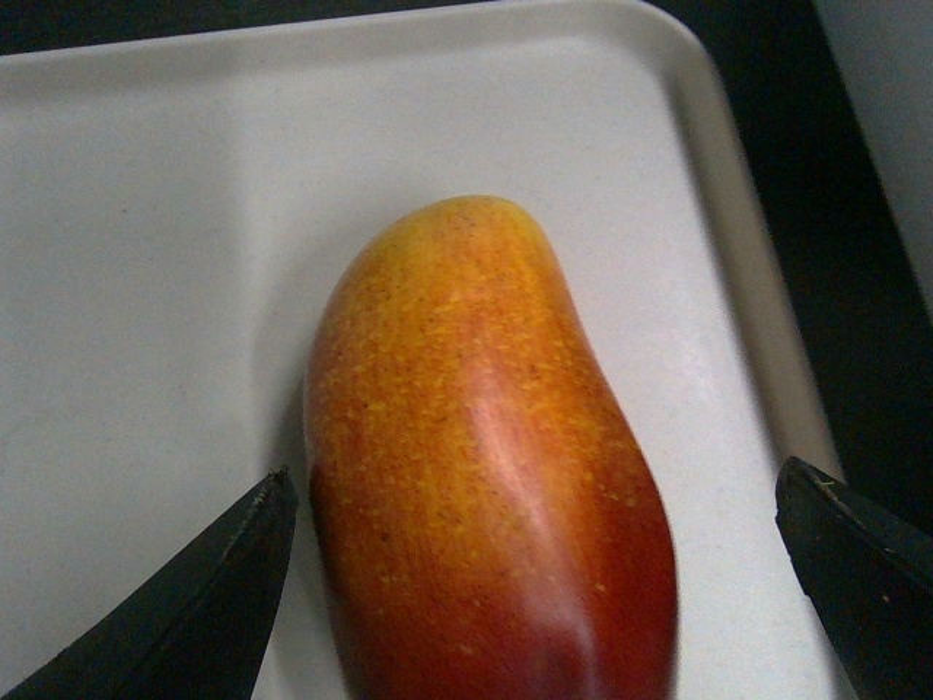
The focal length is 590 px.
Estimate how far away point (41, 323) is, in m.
0.146
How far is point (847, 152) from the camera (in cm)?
16.6
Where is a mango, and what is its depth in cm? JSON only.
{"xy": [481, 481], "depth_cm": 8.5}
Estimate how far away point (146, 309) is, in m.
0.147
